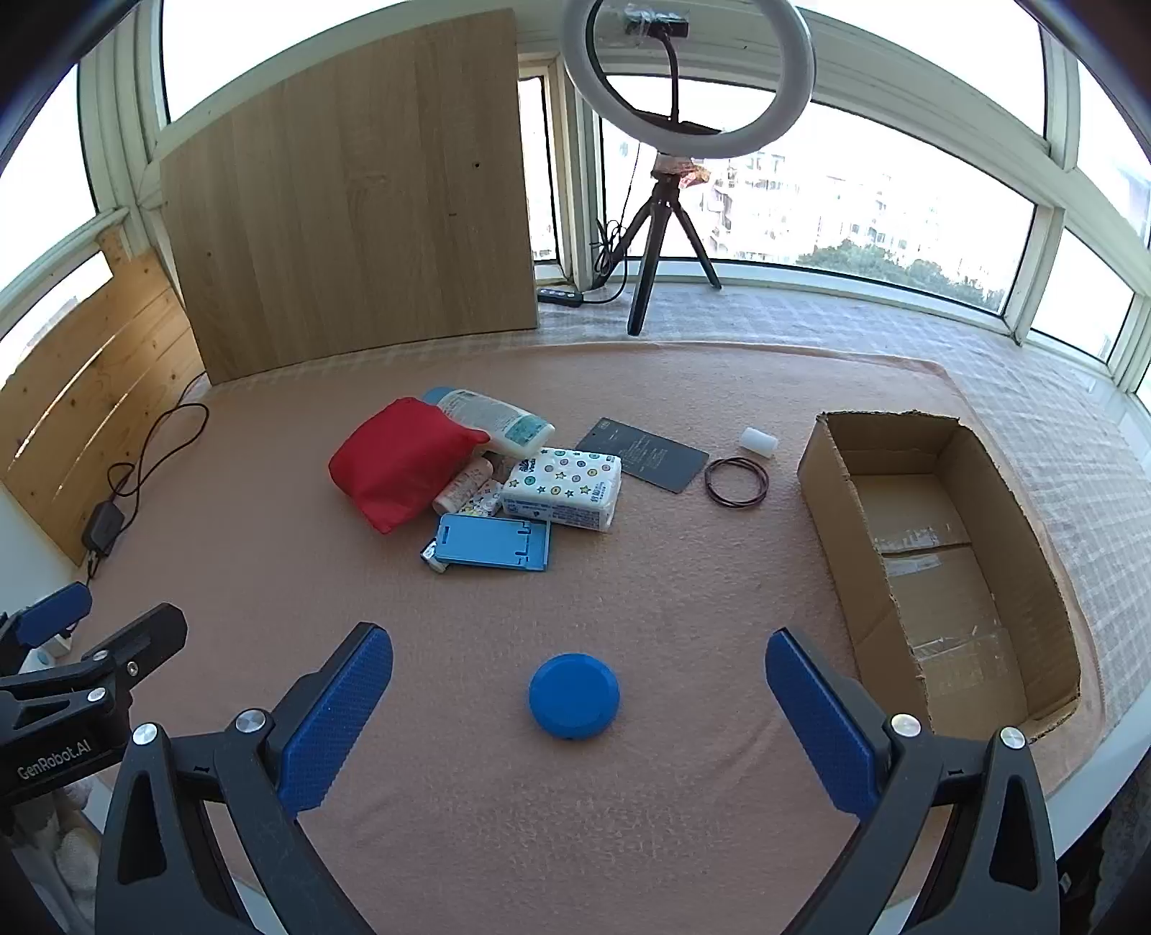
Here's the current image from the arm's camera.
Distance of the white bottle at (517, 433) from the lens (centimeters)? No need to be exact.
32 centimeters
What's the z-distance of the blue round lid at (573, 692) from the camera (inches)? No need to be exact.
9 inches
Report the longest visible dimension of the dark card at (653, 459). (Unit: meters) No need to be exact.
0.10 meters
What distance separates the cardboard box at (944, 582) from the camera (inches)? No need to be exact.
10 inches
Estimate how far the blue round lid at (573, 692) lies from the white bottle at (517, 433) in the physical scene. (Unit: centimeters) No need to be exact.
18 centimeters
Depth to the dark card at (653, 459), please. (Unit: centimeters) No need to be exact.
35 centimeters
